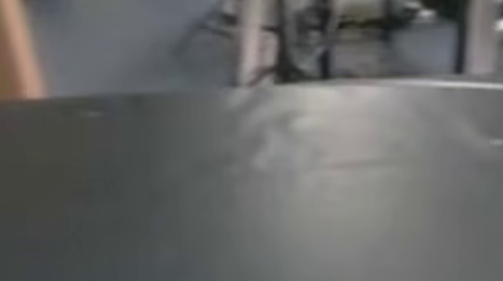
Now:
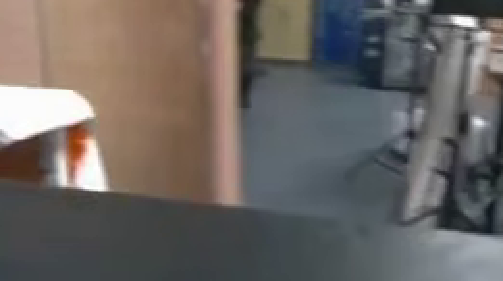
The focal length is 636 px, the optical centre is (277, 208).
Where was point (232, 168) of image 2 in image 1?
[29, 58]
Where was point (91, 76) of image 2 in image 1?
out of view
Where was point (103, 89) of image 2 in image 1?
out of view
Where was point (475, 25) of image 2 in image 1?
out of view
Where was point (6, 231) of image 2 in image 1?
out of view
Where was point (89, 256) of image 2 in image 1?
out of view
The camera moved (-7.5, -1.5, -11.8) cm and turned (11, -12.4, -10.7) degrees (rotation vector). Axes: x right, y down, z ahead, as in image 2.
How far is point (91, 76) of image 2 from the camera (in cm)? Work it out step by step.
Match in image 1: out of view, so can't triangulate
Depth ≈ 193.3 cm
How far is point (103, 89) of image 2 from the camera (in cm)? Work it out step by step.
Match in image 1: out of view, so can't triangulate
Depth ≈ 195.7 cm
